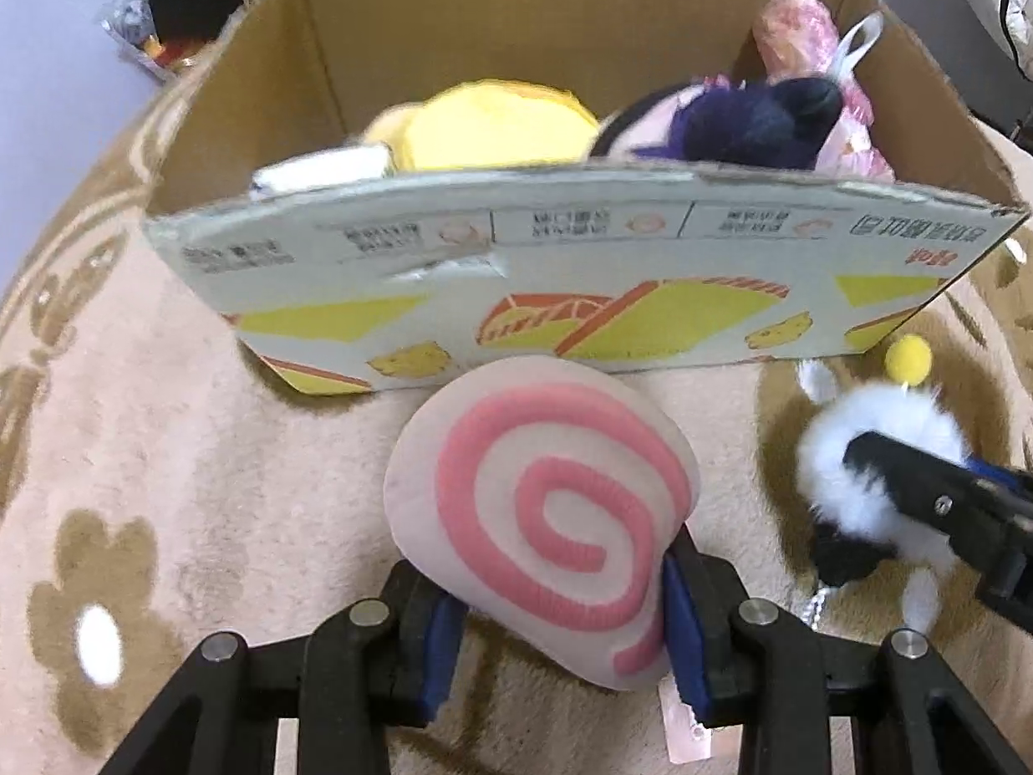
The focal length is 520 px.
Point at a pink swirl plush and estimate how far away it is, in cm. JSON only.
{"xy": [539, 487], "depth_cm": 9.2}
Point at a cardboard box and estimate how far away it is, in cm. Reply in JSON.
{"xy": [409, 280], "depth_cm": 11.8}
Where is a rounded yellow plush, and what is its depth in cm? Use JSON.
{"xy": [475, 125], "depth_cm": 17.3}
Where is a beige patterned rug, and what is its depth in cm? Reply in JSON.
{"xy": [135, 492], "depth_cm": 16.4}
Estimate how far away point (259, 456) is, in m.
0.17
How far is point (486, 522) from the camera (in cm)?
8.8
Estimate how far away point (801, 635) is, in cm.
6.9
